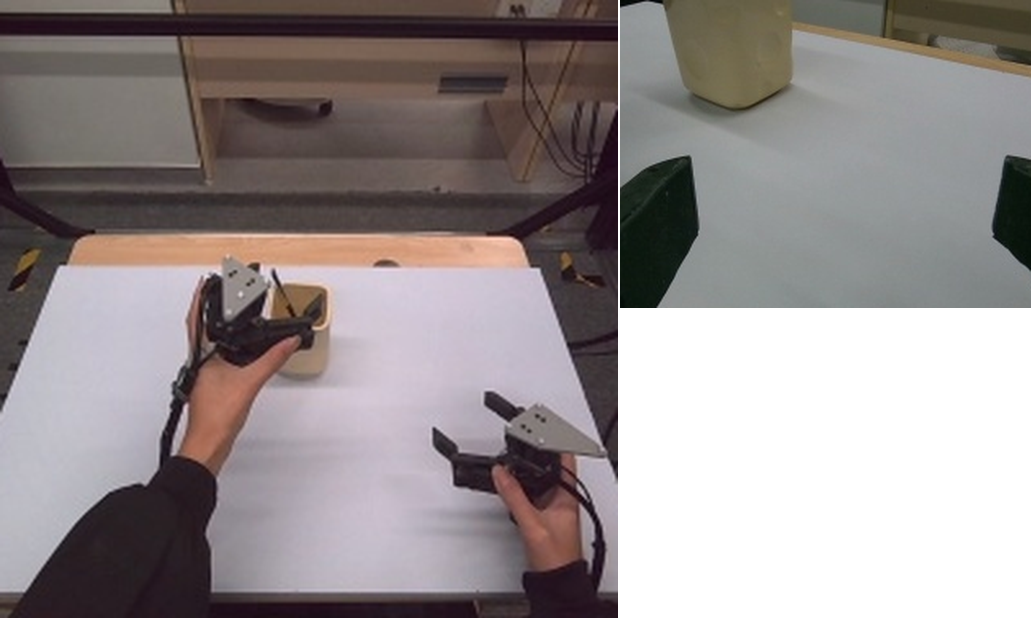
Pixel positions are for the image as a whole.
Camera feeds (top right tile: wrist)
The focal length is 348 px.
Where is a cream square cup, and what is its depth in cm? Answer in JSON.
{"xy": [727, 31], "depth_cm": 24.8}
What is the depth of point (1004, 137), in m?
0.255
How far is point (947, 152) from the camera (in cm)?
24.1
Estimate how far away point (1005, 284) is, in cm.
15.7
